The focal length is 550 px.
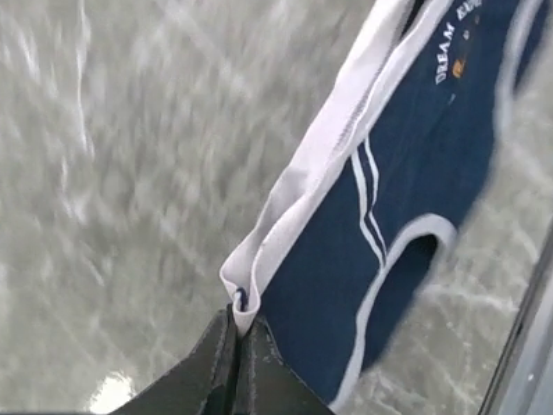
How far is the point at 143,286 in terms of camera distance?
0.338m

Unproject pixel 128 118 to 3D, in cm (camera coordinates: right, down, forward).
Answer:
(-10.1, -6.0, 37.5)

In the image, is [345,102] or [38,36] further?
[38,36]

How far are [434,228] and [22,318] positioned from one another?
24.6 cm

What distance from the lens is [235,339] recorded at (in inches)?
4.72

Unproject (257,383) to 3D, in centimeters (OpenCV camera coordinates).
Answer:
(-0.3, 3.0, 9.1)

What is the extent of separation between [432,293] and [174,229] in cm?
17.5

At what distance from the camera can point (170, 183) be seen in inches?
14.28

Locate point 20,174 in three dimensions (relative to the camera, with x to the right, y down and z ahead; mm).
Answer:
(-167, -22, 353)

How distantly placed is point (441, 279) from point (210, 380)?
296mm

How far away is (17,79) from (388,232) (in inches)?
11.60

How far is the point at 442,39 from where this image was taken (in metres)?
0.189

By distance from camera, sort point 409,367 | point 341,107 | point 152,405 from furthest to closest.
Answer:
1. point 409,367
2. point 341,107
3. point 152,405

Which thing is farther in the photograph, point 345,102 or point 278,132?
point 278,132

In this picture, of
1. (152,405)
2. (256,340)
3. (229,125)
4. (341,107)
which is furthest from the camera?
(229,125)

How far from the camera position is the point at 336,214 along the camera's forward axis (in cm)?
16.8

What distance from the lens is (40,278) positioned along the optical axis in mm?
332

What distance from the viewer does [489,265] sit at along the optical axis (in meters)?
0.370

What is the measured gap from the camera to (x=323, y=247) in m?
0.167

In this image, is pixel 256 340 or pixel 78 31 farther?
pixel 78 31

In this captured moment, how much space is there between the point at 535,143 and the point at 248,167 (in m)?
0.213

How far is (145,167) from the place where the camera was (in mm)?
365

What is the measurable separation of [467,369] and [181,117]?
254 millimetres
